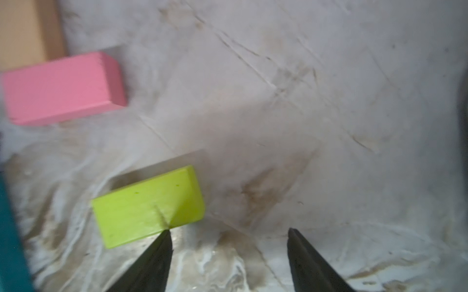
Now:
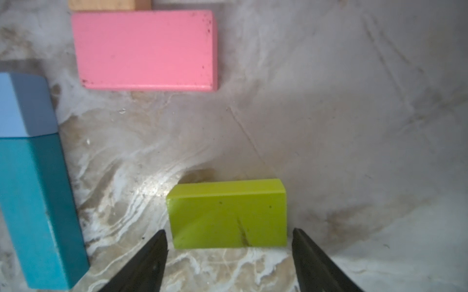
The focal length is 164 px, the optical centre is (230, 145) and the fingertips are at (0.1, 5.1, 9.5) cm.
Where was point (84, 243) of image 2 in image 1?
[31, 276]
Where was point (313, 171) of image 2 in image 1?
[218, 151]
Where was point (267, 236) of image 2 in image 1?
[183, 214]
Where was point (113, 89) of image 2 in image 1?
[40, 122]
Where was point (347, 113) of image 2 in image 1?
[228, 99]
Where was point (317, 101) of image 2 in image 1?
[204, 96]
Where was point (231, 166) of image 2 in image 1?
[151, 164]
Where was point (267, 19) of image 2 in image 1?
[152, 49]
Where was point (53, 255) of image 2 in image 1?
out of view
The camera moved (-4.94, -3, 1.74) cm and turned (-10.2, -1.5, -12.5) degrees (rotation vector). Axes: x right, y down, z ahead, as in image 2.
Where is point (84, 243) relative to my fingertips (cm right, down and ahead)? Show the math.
In image 1: (31, 276)
Lens distortion: small
Without the rotation = (31, 276) rotated by (10.2, 1.5, 12.5) degrees = (41, 193)
Parallax in y = 193 - 243 = -50 px
Pixels from centre = 193 - 145 = 48 px
Depth = (focal length * move down - pixels from centre * move ahead) / parallax = (164 * (-3) - 48 * 1.74) / (-50) = (-492 - 83.52) / (-50) = -575.52 / (-50) = 11.5 cm
Right of the camera ≈ -10.2 cm
Down from the camera ≈ 6.4 cm
Offset = (right, down, depth) - fingertips = (-10.2, 6.4, 11.5) - (0.1, 5.1, 9.5) = (-10.3, 1.3, 2.0) cm
Would the fingertips close on that exact spot? no
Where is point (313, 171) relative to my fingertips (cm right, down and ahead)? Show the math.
In image 1: (218, 151)
Lens distortion: small
Without the rotation = (218, 151) rotated by (10.2, 1.5, 12.5) degrees = (224, 120)
Parallax in x = 224 - 313 = -89 px
Pixels from centre = 224 - 230 = -6 px
Depth = (focal length * move right - pixels from centre * move ahead) / parallax = (164 * (-4.94) - (-6) * 1.74) / (-89) = (-810.16 - (-10.44)) / (-89) = -799.72 / (-89) = 9.0 cm
Right of the camera = (x - centre x) * depth / focal length = (313 - 230) * 9.0 / 164 = 4.6 cm
Down from the camera = (y - centre y) * depth / focal length = (171 - 145) * 9.0 / 164 = 1.4 cm
Offset = (right, down, depth) - fingertips = (4.6, 1.4, 9.0) - (0.1, 5.1, 9.5) = (4.5, -3.7, -0.5) cm
Would the fingertips close on that exact spot? no
